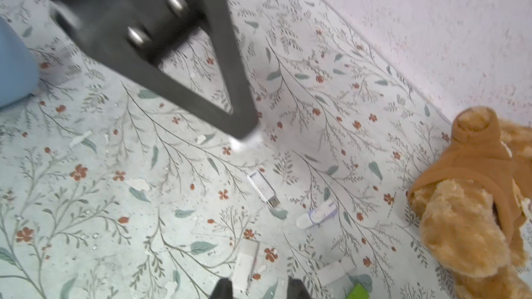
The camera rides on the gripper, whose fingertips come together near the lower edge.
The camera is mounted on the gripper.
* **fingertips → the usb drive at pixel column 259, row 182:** 0.222 meters
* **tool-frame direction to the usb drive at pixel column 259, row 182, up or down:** down
